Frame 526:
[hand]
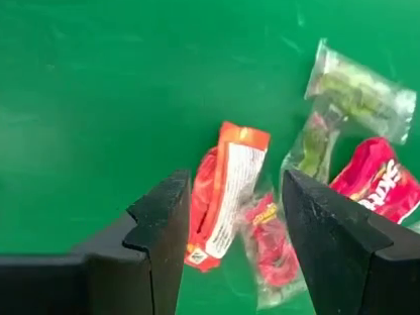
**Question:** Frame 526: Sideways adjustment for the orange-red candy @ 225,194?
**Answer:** Left 0.5 centimetres.

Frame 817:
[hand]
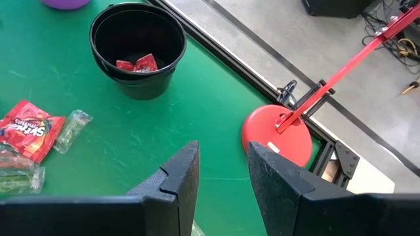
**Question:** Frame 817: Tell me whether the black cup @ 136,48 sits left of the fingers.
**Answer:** Yep.

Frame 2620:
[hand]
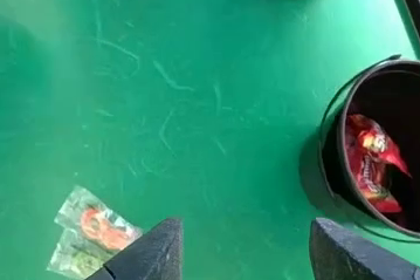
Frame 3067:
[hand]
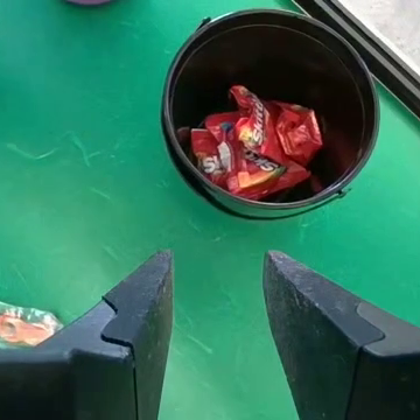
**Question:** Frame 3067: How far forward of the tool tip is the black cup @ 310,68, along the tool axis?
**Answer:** ~22.5 centimetres.

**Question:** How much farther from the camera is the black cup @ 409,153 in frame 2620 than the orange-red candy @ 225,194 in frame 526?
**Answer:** 20.3 centimetres.

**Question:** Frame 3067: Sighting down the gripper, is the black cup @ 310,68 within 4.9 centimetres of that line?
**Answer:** Nope.

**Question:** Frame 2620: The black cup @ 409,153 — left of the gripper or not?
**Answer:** Nope.

